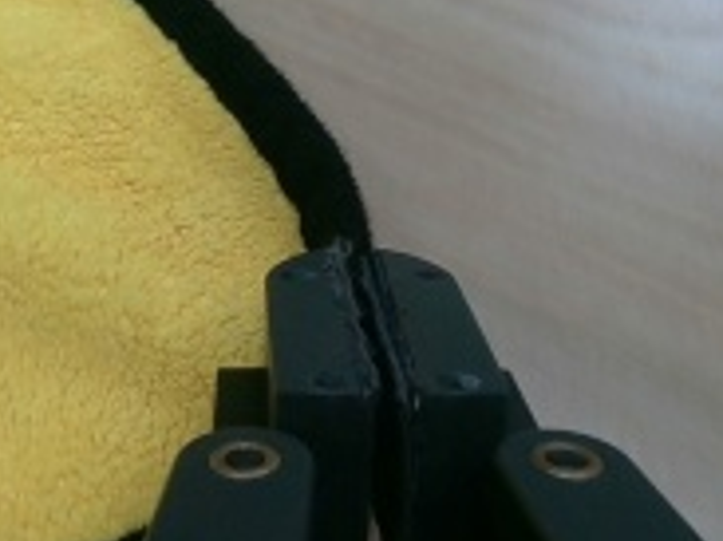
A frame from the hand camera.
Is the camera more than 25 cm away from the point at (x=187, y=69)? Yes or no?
no

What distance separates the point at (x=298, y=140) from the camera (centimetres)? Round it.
12 cm

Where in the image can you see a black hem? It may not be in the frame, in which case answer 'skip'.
(x=239, y=53)

